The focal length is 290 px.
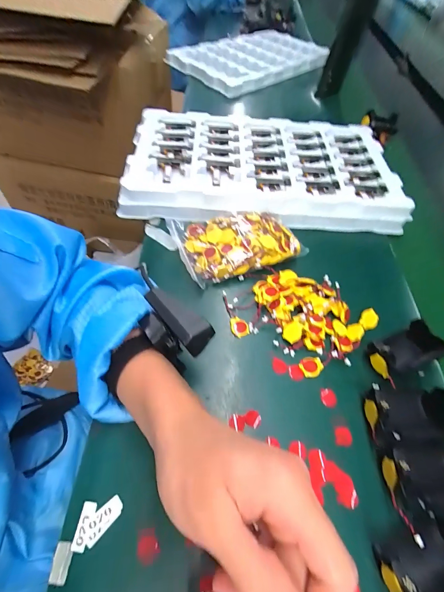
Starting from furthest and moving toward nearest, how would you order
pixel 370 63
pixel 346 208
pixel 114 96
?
pixel 370 63 > pixel 114 96 > pixel 346 208

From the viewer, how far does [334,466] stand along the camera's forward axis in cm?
26.5

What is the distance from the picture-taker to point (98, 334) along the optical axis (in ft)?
0.797

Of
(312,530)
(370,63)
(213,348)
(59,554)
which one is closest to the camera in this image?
(312,530)

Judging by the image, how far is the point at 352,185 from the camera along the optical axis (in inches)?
17.48

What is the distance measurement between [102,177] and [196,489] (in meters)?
0.841

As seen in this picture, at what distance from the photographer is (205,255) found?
0.372 m

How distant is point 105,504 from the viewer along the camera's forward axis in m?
0.239

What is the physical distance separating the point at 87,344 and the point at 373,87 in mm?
1626

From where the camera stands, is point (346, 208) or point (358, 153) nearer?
point (346, 208)

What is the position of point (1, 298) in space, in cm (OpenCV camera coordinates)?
(-18.1, 0.2, 24.0)

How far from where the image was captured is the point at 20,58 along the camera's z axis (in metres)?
0.501

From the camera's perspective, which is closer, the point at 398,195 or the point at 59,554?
the point at 59,554

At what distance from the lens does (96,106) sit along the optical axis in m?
0.664

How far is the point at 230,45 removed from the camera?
2.585ft

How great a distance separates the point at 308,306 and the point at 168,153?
338 mm

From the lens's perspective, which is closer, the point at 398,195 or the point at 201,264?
the point at 201,264

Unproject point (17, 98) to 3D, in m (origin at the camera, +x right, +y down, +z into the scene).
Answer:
(-0.471, -0.455, 0.670)

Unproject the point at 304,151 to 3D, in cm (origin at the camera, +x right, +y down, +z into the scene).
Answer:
(14.0, -24.4, 49.2)

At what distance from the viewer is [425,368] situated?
301 mm

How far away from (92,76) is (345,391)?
664mm

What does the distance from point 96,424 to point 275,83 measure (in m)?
0.815

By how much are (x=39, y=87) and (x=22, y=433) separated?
699 mm
